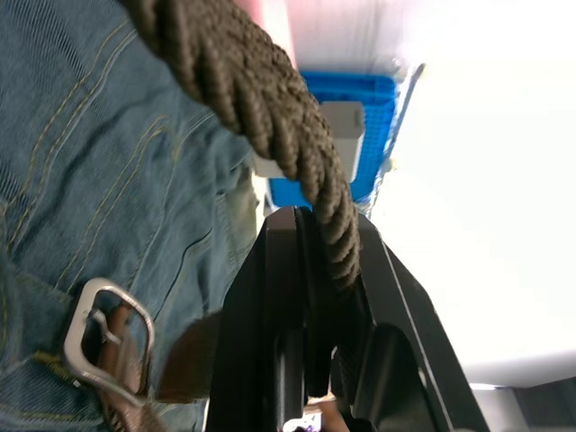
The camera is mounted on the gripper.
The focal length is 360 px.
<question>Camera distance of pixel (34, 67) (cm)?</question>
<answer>10.8 centimeters</answer>
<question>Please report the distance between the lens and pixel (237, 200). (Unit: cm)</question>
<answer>33.9 centimeters</answer>
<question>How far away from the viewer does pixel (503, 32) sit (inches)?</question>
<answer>19.1 inches</answer>
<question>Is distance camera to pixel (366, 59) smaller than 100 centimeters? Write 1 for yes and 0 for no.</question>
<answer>1</answer>
